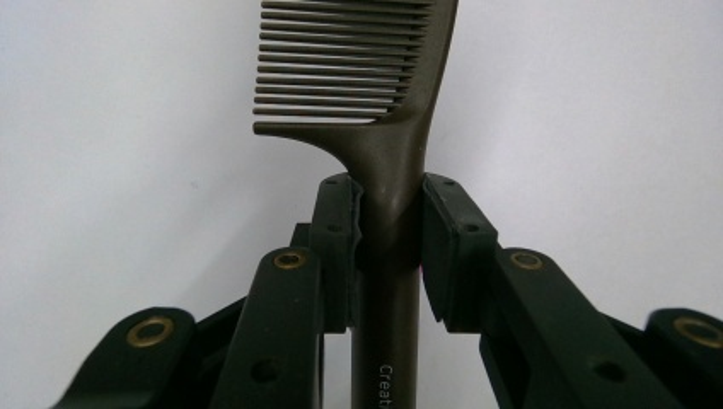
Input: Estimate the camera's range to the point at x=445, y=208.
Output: 3.4in
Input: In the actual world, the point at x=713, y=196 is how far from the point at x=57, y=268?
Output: 11.4in
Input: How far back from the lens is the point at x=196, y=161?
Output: 6.2in
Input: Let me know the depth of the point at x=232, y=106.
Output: 6.4in
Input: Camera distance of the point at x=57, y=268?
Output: 5.7in
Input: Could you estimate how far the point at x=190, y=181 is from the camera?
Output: 6.1in
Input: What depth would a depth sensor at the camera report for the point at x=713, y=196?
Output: 6.8in
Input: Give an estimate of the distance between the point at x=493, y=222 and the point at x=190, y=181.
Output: 5.2in
